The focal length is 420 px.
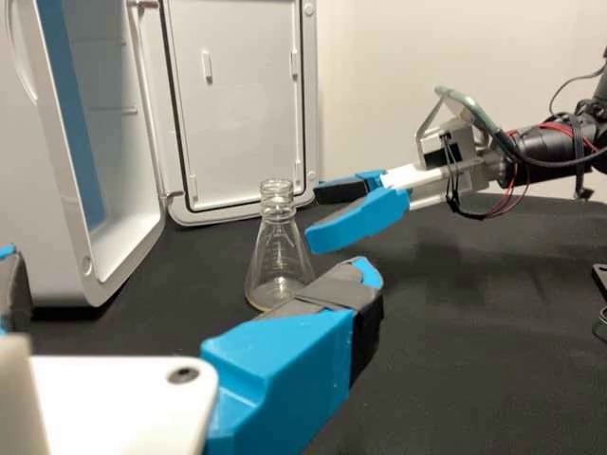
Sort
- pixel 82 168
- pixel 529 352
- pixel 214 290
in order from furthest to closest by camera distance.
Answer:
pixel 82 168 > pixel 214 290 > pixel 529 352

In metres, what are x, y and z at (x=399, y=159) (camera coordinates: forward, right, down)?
(0.745, 0.173, -0.122)

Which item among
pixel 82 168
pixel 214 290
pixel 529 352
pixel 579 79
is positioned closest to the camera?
pixel 529 352

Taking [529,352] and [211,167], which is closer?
[529,352]

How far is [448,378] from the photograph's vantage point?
0.837 feet

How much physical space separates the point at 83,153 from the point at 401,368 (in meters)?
0.406

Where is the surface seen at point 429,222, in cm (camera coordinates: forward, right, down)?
(54.9, 16.6, -0.9)

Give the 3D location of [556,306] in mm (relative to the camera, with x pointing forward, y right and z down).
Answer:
(335, 199, 60)

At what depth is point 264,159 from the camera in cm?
61.6

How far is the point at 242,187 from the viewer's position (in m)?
0.605

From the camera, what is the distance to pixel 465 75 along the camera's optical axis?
67.5 cm

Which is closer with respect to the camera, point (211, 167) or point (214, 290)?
point (214, 290)

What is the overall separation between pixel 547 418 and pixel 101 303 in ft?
1.005

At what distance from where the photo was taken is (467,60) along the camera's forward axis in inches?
26.32

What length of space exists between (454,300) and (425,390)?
0.385 ft

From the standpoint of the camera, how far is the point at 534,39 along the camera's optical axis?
2.071ft

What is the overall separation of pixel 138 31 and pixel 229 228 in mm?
244

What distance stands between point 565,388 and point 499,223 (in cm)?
32.3

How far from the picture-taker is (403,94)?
712 millimetres

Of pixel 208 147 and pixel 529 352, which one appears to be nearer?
pixel 529 352

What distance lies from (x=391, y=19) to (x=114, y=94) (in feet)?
1.457

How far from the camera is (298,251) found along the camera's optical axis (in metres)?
0.336

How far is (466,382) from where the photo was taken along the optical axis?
252 mm
